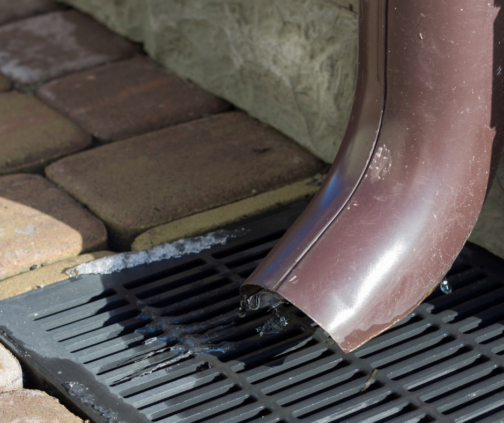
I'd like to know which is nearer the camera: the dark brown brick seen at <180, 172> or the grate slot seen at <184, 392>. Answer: grate slot
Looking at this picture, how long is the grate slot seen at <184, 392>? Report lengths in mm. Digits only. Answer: 53
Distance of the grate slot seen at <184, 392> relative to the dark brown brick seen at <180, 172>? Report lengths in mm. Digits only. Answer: 210
